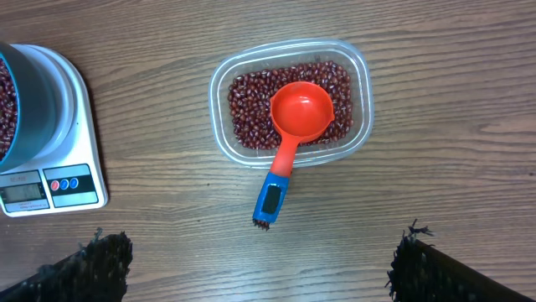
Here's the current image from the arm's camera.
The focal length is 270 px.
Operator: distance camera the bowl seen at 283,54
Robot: around 267 millimetres
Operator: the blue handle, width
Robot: around 22 millimetres
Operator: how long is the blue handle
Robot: around 44 millimetres
